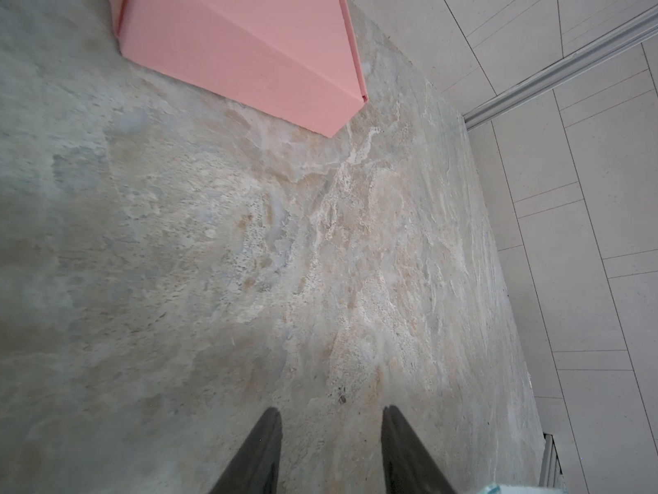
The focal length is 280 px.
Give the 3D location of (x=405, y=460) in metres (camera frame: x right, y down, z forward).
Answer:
(0.019, 0.049, 0.064)

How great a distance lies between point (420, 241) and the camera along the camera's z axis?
33.4 cm

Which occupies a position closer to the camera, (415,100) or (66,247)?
(66,247)

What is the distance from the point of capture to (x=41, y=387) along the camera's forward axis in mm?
89

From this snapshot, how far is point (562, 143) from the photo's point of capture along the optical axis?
0.611 meters

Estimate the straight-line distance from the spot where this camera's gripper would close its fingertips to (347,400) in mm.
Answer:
105

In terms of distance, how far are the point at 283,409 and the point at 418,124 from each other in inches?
16.17

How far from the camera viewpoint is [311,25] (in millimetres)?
186

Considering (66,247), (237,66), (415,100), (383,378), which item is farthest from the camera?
(415,100)

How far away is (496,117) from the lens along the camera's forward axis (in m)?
0.695

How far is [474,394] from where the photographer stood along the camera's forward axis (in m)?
0.351

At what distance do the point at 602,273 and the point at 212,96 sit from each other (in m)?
0.765

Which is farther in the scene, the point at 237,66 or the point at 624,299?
the point at 624,299

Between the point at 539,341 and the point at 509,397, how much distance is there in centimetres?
26.2

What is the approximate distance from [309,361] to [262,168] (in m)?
0.119

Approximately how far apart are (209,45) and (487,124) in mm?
755

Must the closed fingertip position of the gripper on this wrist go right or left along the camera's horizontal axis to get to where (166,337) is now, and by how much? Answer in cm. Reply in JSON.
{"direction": "left", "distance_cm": 7.0}

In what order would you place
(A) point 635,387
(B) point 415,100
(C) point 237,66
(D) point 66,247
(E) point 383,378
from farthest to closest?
(A) point 635,387 → (B) point 415,100 → (E) point 383,378 → (C) point 237,66 → (D) point 66,247

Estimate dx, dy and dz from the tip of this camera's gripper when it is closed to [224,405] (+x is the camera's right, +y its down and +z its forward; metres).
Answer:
(-0.050, 0.015, 0.037)

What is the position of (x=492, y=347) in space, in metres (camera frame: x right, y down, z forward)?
(0.273, 0.157, 0.448)

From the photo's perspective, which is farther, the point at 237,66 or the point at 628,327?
the point at 628,327

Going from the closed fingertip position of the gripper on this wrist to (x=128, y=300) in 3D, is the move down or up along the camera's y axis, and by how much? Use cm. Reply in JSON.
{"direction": "up", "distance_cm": 3.6}

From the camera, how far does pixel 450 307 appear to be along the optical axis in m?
0.356

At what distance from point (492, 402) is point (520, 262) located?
391 millimetres

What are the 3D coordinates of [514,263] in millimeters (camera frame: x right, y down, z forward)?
(454, 39, 667)

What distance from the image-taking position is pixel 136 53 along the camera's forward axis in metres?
0.134

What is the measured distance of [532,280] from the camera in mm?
644
